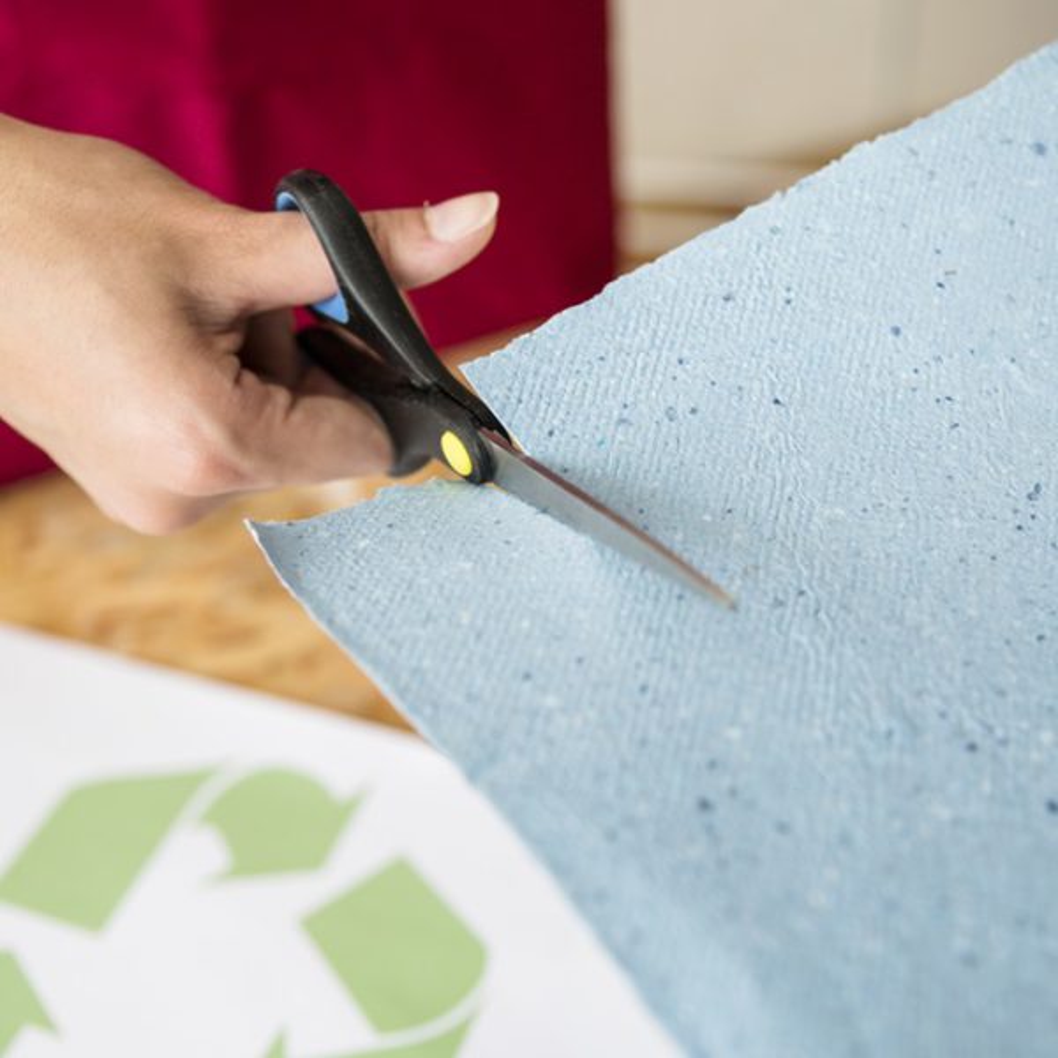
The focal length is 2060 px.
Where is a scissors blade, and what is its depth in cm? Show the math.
Position in the image: (589, 515)
Endpoints: (482, 436), (732, 605)
Size in pixels = √((732 − 482)² + (605 − 436)²) = 302 px
Real size ≈ 6.6 cm
Depth = focal length × real size / size in pixels = 2060 × 6.6 / 302 = 45.0 cm
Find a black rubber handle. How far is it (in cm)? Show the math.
Position in the image: (371, 290)
Endpoints: (293, 173), (505, 434)
Size in pixels = √((505 − 293)² + (434 − 173)²) = 336 px
Real size ≈ 8.7 cm
Depth = focal length × real size / size in pixels = 2060 × 8.7 / 336 = 53.3 cm
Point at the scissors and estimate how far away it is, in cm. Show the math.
Position in the image: (431, 388)
Endpoints: (275, 191), (723, 603)
Size in pixels = √((723 − 275)² + (603 − 191)²) = 609 px
Real size ≈ 15.8 cm
Depth = focal length × real size / size in pixels = 2060 × 15.8 / 609 = 53.4 cm
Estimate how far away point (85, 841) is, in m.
0.651
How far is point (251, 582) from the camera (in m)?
0.758
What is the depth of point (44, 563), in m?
0.774
